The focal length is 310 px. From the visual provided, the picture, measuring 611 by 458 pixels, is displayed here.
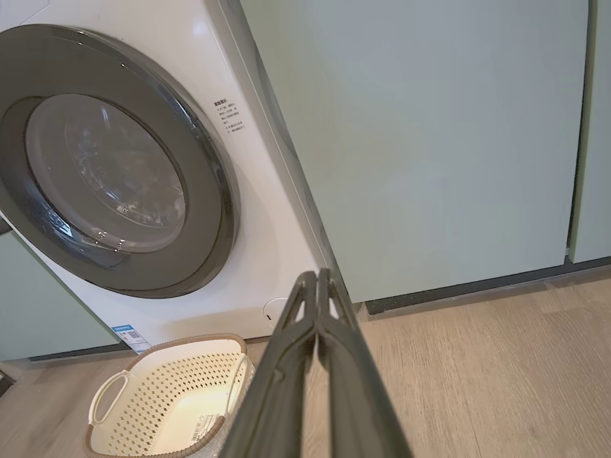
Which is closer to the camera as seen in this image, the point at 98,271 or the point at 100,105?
the point at 100,105

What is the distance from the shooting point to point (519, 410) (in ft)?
1.491

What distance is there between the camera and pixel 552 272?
1.858 ft

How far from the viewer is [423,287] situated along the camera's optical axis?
61.5 cm

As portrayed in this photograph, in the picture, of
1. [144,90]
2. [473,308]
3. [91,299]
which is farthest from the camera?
[91,299]

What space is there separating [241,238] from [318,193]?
6.92 inches

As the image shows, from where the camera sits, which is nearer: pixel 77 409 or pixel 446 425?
pixel 446 425

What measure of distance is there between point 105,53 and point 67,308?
0.667m

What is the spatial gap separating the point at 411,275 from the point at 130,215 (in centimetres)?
57.3

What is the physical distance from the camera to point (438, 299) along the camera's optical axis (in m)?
0.688

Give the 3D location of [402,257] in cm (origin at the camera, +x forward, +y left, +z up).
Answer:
(57.7, -18.5, -5.4)

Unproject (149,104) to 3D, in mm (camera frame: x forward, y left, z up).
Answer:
(450, 226, 182)

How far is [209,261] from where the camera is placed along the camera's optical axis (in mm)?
573

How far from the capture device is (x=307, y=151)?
0.484m

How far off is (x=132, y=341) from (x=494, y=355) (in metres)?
0.865

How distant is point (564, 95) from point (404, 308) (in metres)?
0.493

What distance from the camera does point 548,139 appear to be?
0.436 metres

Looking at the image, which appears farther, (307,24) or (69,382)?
(69,382)

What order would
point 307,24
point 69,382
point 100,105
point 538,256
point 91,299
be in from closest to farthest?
point 307,24 < point 100,105 < point 538,256 < point 91,299 < point 69,382

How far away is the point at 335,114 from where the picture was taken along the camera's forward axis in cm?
45.1

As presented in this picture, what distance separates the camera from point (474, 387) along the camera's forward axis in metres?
0.508

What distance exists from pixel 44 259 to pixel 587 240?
1.102 metres

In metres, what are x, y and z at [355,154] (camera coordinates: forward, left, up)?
(0.479, -0.079, 0.116)
